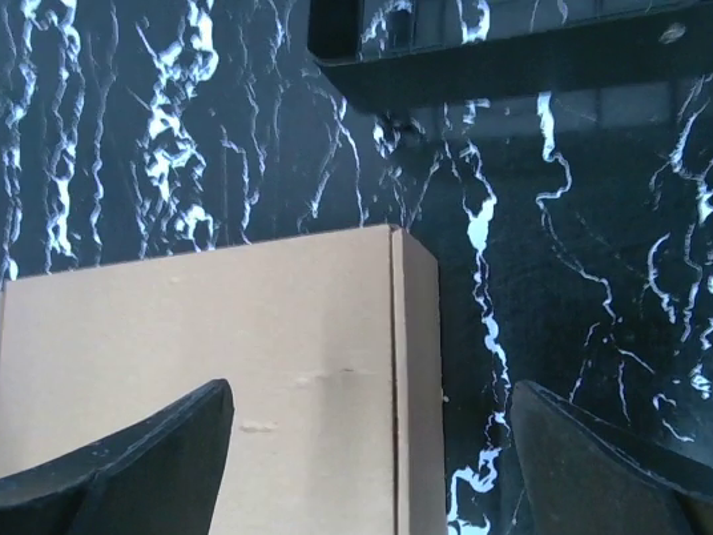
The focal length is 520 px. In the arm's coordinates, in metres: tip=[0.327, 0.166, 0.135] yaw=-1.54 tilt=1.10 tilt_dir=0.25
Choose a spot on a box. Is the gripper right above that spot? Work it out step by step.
Box: at (319, 325)
Where the gripper would land: (473, 403)
Offset right in the image ≈ -0.051 m
Offset up in the image ≈ 0.034 m
Image right, in the arm's axes = (cos(yaw), sin(yaw)) = (cos(-1.54), sin(-1.54)) = (0.031, -1.000)
Image up, in the arm's axes = (-sin(yaw), cos(yaw)) = (1.000, 0.031)
Move = offset right × image right + offset up × image up = -0.051 × (0.031, -1.000) + 0.034 × (1.000, 0.031) = (0.032, 0.052) m
Target = tip + move = (0.327, 0.166) + (0.032, 0.052) = (0.359, 0.218) m
Length of the move = √(0.032² + 0.052²) = 0.061 m
Lined up (within 0.02 m)? 0.061 ≥ 0.02, so no
